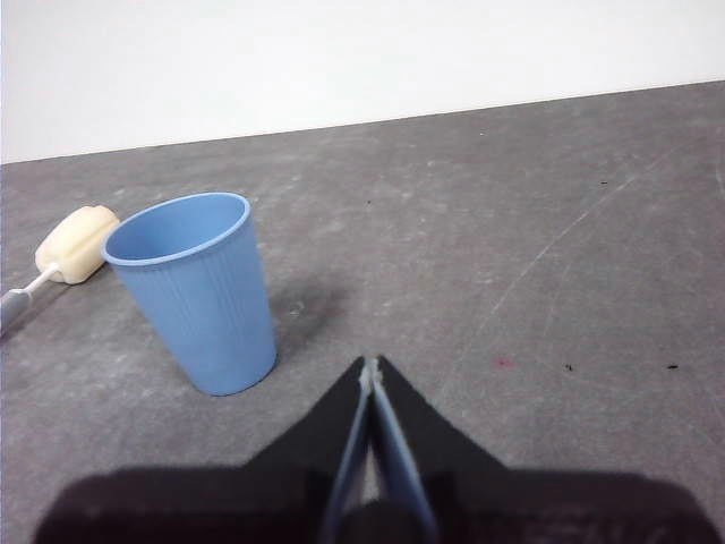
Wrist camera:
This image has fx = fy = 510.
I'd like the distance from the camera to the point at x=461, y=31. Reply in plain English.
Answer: Looking through the camera, the point at x=461, y=31 is about 68.1 centimetres away.
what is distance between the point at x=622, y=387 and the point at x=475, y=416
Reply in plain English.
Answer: The vector from the point at x=622, y=387 to the point at x=475, y=416 has a length of 7.9 centimetres.
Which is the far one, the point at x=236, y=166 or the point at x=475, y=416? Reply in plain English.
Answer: Comparing the point at x=475, y=416 and the point at x=236, y=166, the more distant object is the point at x=236, y=166.
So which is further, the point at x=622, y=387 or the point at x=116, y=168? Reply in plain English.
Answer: Ranking the point at x=622, y=387 and the point at x=116, y=168 by depth, the farther comes out as the point at x=116, y=168.
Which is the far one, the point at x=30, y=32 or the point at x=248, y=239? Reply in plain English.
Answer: Seen from the camera, of the point at x=30, y=32 and the point at x=248, y=239 the further one is the point at x=30, y=32.
